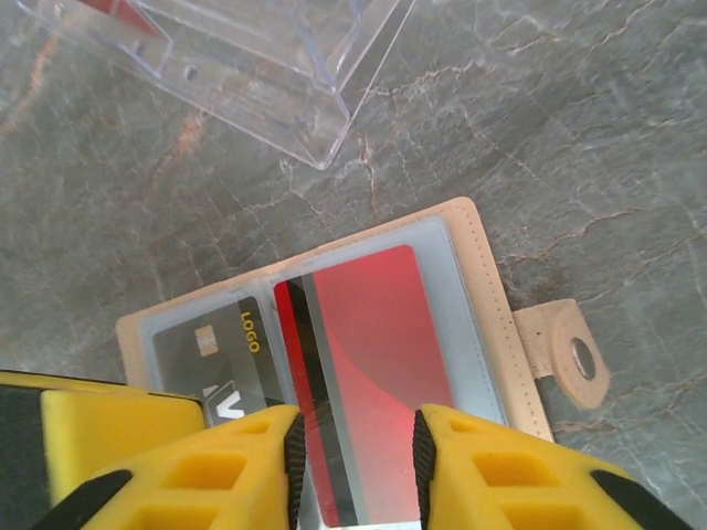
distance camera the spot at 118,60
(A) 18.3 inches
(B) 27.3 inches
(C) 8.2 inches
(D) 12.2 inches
C
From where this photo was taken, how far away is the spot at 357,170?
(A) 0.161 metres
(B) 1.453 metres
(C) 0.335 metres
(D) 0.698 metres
A
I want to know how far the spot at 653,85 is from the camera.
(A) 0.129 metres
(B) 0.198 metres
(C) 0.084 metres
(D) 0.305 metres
A
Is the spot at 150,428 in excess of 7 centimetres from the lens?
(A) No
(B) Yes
B
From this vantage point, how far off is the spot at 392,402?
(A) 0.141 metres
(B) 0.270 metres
A
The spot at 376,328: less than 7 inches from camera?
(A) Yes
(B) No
A
